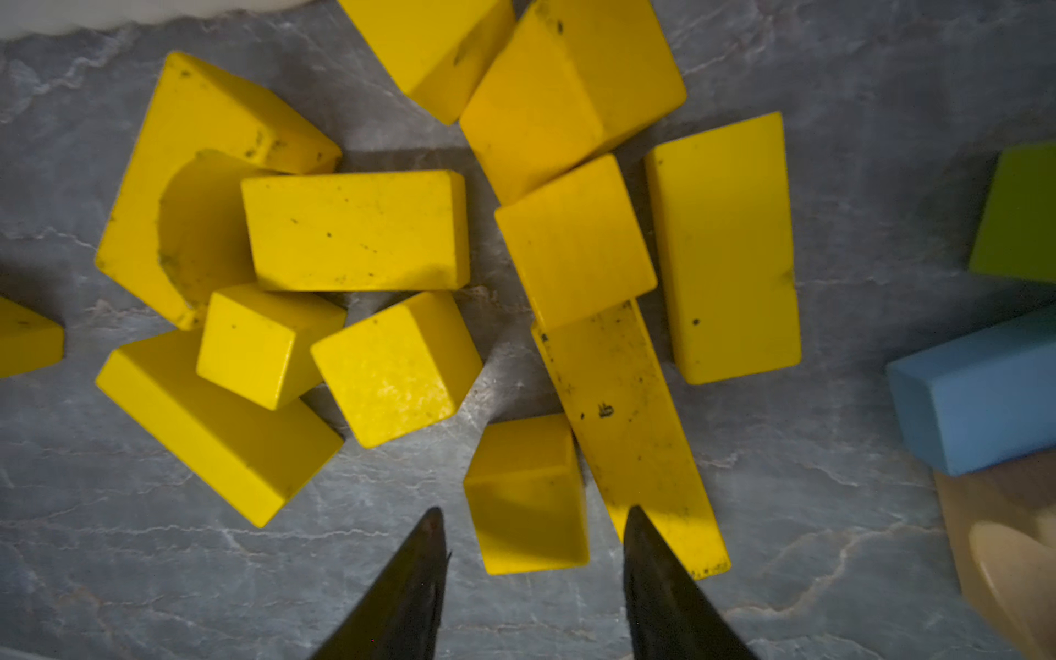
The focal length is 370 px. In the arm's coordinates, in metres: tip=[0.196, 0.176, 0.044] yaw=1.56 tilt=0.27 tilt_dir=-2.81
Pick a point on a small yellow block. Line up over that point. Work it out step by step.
Small yellow block: at (526, 495)
Going straight down, the gripper lands at: (534, 516)
Error right in the image ~ -0.003 m
Error up in the image ~ 0.006 m
Image right, in the arm's axes = (cos(yaw), sin(yaw)) = (cos(1.56), sin(1.56)) = (0.011, 1.000)
Image up, in the arm's axes = (-sin(yaw), cos(yaw)) = (-1.000, 0.011)
Move = error right * image right + error up * image up = -0.003 * (0.011, 1.000) + 0.006 * (-1.000, 0.011) = (-0.006, -0.003) m
Target = tip + move = (0.196, 0.176) + (-0.006, -0.003) = (0.190, 0.173) m
Distance to move = sqrt((-0.006)**2 + (-0.003)**2) = 0.007 m
Already lined up (within 0.02 m)? 0.007 < 0.02, so yes
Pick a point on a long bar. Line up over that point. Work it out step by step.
Long bar: at (629, 423)
Going straight down, the gripper lands at: (534, 516)
Error right in the image ~ 0.026 m
Error up in the image ~ 0.020 m
Image right, in the arm's axes = (cos(yaw), sin(yaw)) = (cos(1.56), sin(1.56)) = (0.011, 1.000)
Image up, in the arm's axes = (-sin(yaw), cos(yaw)) = (-1.000, 0.011)
Move = error right * image right + error up * image up = 0.026 * (0.011, 1.000) + 0.020 * (-1.000, 0.011) = (-0.020, 0.026) m
Target = tip + move = (0.196, 0.176) + (-0.020, 0.026) = (0.176, 0.202) m
Distance to move = sqrt((-0.020)**2 + 0.026**2) = 0.033 m
Already lined up (within 0.02 m)? 0.033 >= 0.02, so no
